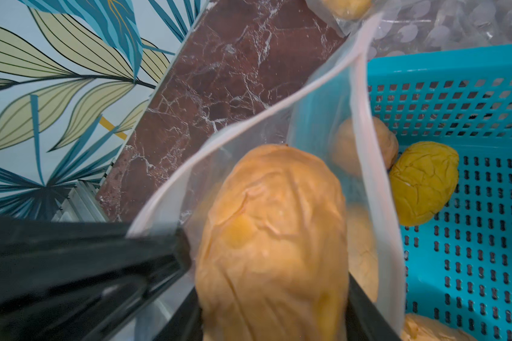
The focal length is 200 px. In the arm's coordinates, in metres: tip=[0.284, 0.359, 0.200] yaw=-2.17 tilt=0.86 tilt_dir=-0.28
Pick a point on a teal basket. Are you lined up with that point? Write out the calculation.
Teal basket: at (484, 101)
Going straight down, the gripper lands at: (276, 273)
Offset right in the picture ~ 0.158 m
Offset up in the picture ~ 0.122 m
Picture right, in the arm's axes = (cos(yaw), sin(yaw)) = (cos(-2.17), sin(-2.17)) = (-0.564, -0.826)
Picture up, in the arm's axes = (-sin(yaw), cos(yaw)) = (0.826, -0.564)
Move = offset right * picture right + offset up * picture up = 0.158 * (-0.564, -0.826) + 0.122 * (0.826, -0.564) = (0.012, -0.199) m
New position = tip + move = (0.284, 0.359) + (0.012, -0.199) = (0.296, 0.160) m
Length of the move = sqrt(0.012**2 + (-0.199)**2) = 0.199 m
Lined up (within 0.02 m)? 0.199 >= 0.02, so no
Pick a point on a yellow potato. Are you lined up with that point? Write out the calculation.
Yellow potato: at (424, 175)
Going straight down, the gripper lands at: (276, 273)
Offset right in the picture ~ 0.105 m
Offset up in the picture ~ 0.067 m
Picture right, in the arm's axes = (cos(yaw), sin(yaw)) = (cos(-2.17), sin(-2.17)) = (-0.564, -0.826)
Picture up, in the arm's axes = (-sin(yaw), cos(yaw)) = (0.826, -0.564)
Move = offset right * picture right + offset up * picture up = 0.105 * (-0.564, -0.826) + 0.067 * (0.826, -0.564) = (-0.004, -0.125) m
New position = tip + move = (0.284, 0.359) + (-0.004, -0.125) = (0.280, 0.234) m
Length of the move = sqrt((-0.004)**2 + (-0.125)**2) = 0.125 m
Lined up (within 0.02 m)? 0.125 >= 0.02, so no
